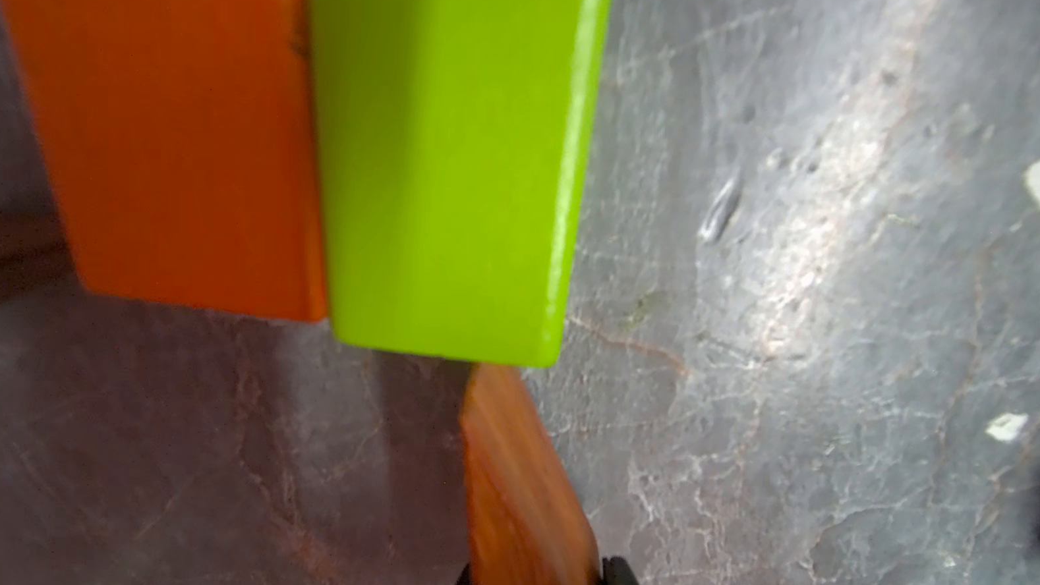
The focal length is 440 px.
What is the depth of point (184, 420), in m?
0.098
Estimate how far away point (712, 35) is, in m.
0.068
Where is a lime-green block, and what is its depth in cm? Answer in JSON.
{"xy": [460, 143], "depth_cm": 4.8}
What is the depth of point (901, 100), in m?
0.071
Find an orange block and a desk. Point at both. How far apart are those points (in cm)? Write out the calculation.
Orange block: pixel (171, 130), depth ≈ 4.7 cm
Desk: pixel (876, 279), depth ≈ 8.2 cm
Difference in the image plane ≈ 10.2 cm
Depth difference = 8.2 − 4.7 = 3.5 cm
Straight-line distance = √(difference in the image plane² + depth difference²) = √(10.2² + 3.5²) = 10.8 cm
